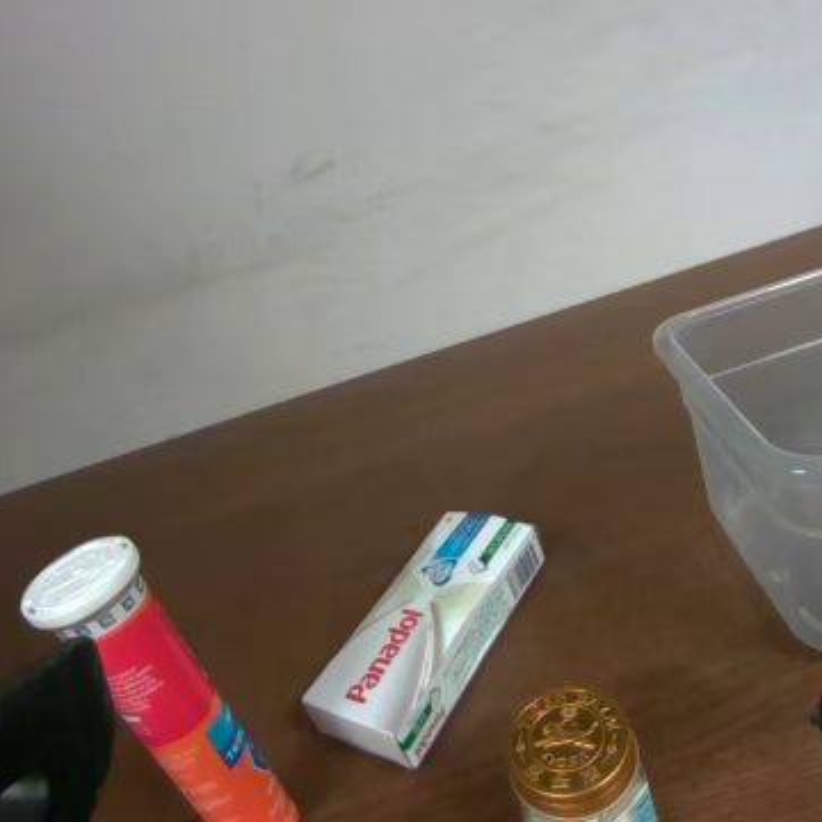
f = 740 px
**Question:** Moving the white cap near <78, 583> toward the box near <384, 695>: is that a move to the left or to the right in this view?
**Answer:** right

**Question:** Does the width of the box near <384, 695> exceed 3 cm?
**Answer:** yes

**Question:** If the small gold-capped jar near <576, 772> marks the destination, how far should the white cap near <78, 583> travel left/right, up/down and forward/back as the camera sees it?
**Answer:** 13.7 cm to the right; 5.4 cm down; 0.5 cm forward

